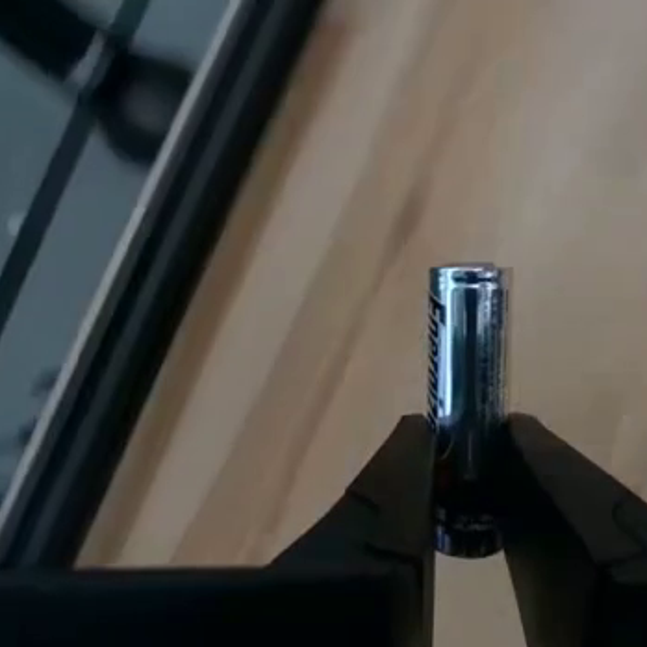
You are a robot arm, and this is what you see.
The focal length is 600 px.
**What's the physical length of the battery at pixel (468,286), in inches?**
About 1.8 in.

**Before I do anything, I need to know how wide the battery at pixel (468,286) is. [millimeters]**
It measures about 12 mm.

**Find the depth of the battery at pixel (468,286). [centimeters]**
Close to 9.3 cm.

